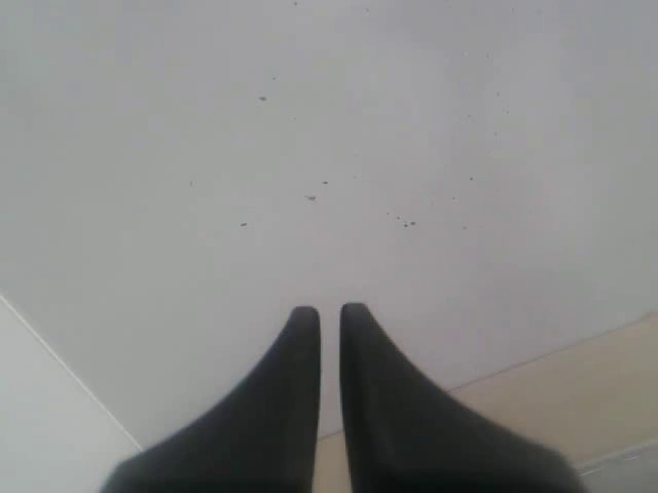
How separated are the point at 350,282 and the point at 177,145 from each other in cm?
29.1

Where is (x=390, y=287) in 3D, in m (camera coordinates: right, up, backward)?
(0.089, -0.089, -0.711)

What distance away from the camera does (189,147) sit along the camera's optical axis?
0.601 meters

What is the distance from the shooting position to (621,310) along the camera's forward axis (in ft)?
2.502

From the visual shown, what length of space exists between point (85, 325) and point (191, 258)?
0.179 metres

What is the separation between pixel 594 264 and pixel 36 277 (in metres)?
0.755

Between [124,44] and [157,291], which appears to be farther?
[157,291]

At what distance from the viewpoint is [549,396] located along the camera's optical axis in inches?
29.29

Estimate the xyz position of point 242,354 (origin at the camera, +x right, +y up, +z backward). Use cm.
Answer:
(-12.3, -19.2, -74.0)

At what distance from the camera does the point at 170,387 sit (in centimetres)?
75.4

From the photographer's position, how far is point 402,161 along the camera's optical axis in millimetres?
631

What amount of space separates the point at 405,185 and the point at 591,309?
35.9cm

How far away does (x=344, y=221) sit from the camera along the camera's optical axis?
66.0 centimetres

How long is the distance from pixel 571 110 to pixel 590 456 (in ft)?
1.444

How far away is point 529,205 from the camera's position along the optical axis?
67.2cm

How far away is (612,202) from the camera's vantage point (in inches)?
26.79

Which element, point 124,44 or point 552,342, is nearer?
point 124,44

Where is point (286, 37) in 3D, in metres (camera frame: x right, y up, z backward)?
(-0.044, 0.205, -0.559)

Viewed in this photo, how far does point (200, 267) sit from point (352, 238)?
20.4 cm

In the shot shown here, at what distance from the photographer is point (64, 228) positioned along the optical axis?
633 mm
